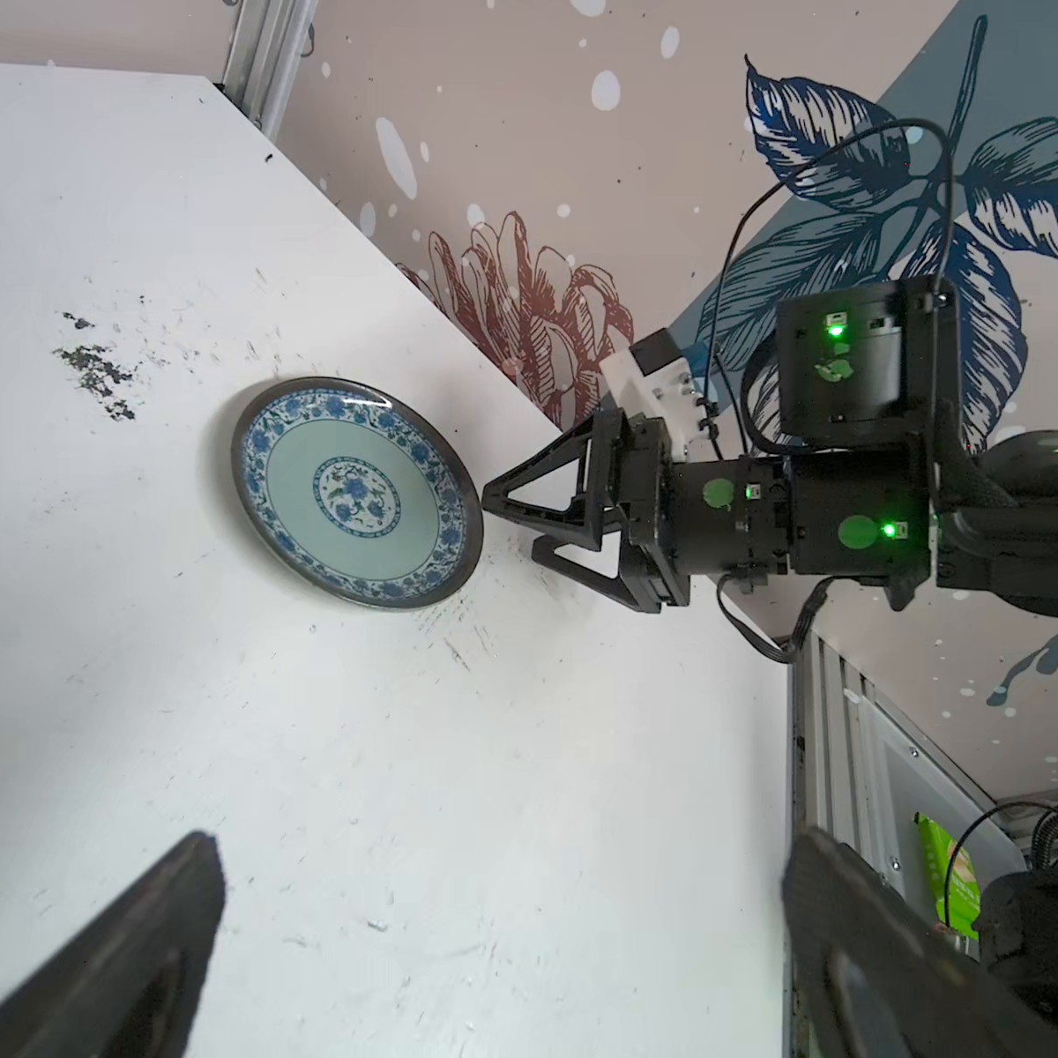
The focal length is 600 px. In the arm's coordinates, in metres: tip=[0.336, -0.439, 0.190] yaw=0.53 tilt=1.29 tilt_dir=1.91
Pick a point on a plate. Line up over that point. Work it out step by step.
Plate: at (355, 490)
Where the gripper would land: (218, 1009)
Error right in the picture ≈ 0.006 m
Error up in the picture ≈ 0.228 m
Picture right, in the arm's axes = (cos(yaw), sin(yaw)) = (cos(0.53), sin(0.53)) = (0.863, 0.506)
Picture up, in the arm's axes = (-sin(yaw), cos(yaw)) = (-0.506, 0.863)
Move = error right × picture right + error up × picture up = 0.006 × (0.863, 0.506) + 0.228 × (-0.506, 0.863) = (-0.110, 0.200) m
New position = tip + move = (0.336, -0.439) + (-0.110, 0.200) = (0.226, -0.239) m
Length of the move = √((-0.110)² + 0.200²) = 0.228 m
Lined up before moving (within 0.02 m)? 0.228 ≥ 0.02, so no
